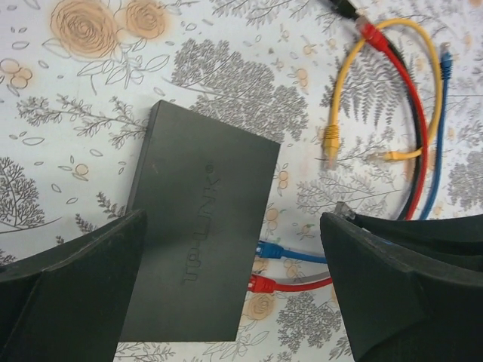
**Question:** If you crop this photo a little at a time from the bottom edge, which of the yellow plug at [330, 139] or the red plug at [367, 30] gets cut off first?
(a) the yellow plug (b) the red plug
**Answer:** (a)

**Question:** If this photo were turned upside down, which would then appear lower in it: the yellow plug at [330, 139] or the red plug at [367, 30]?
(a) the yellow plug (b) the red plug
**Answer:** (b)

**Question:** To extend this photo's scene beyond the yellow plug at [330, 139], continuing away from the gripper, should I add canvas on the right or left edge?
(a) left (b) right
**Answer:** (b)

